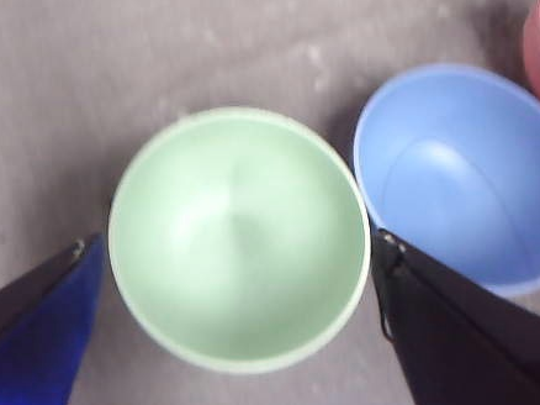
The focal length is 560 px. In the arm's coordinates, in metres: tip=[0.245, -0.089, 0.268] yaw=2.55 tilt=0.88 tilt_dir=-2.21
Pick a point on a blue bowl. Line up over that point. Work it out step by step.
Blue bowl: at (470, 174)
Where the gripper would land: (220, 393)
Offset right in the picture ≈ 0.184 m
Offset up in the picture ≈ 0.145 m
Picture right, in the arm's axes = (cos(yaw), sin(yaw)) = (cos(2.55), sin(2.55)) = (-0.830, 0.558)
Picture up, in the arm's axes = (-sin(yaw), cos(yaw)) = (-0.558, -0.830)
Move = offset right * picture right + offset up * picture up = 0.184 * (-0.830, 0.558) + 0.145 * (-0.558, -0.830) = (-0.234, -0.018) m
Goal = tip + move = (0.245, -0.089) + (-0.234, -0.018) = (0.011, -0.107) m
Length of the move = sqrt((-0.234)^2 + (-0.018)^2) = 0.235 m
Lined up before the move (within 0.02 m)? 0.235 >= 0.02, so no
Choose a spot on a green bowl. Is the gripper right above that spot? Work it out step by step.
Green bowl: at (236, 235)
Where the gripper would land: (220, 393)
Offset right in the picture ≈ 0.010 m
Offset up in the picture ≈ 0.100 m
Picture right, in the arm's axes = (cos(yaw), sin(yaw)) = (cos(2.55), sin(2.55)) = (-0.830, 0.558)
Picture up, in the arm's axes = (-sin(yaw), cos(yaw)) = (-0.558, -0.830)
Move = offset right * picture right + offset up * picture up = 0.010 * (-0.830, 0.558) + 0.100 * (-0.558, -0.830) = (-0.064, -0.077) m
Goal = tip + move = (0.245, -0.089) + (-0.064, -0.077) = (0.181, -0.166) m
Length of the move = sqrt((-0.064)^2 + (-0.077)^2) = 0.100 m
Lined up (within 0.02 m)? 0.100 >= 0.02, so no
